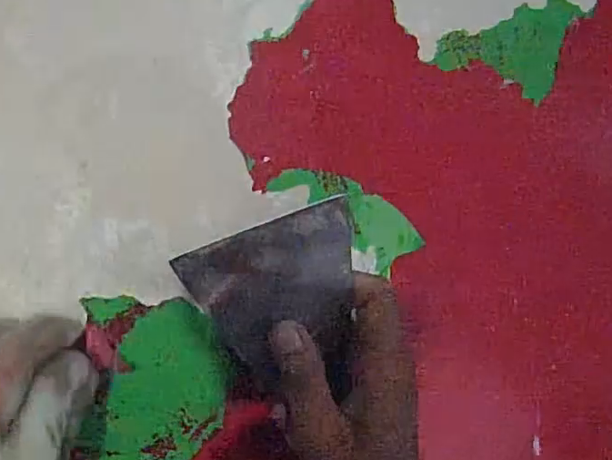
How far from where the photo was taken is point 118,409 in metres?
0.244

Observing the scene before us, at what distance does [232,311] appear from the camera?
0.237 metres

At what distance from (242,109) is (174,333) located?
101 millimetres

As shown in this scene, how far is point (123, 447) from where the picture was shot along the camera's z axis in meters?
0.257

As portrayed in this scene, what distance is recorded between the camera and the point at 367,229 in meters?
0.265

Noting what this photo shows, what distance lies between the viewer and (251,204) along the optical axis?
232mm

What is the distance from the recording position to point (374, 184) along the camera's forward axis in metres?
0.258

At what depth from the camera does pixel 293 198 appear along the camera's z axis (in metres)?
0.239

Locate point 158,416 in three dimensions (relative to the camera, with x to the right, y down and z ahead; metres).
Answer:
(-0.071, 0.091, 0.258)

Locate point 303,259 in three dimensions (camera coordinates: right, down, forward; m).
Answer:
(-0.001, 0.012, 0.232)

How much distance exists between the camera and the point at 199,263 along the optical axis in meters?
0.219

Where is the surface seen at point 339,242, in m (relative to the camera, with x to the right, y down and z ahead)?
(0.014, 0.005, 0.232)

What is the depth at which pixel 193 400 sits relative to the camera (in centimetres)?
26.2
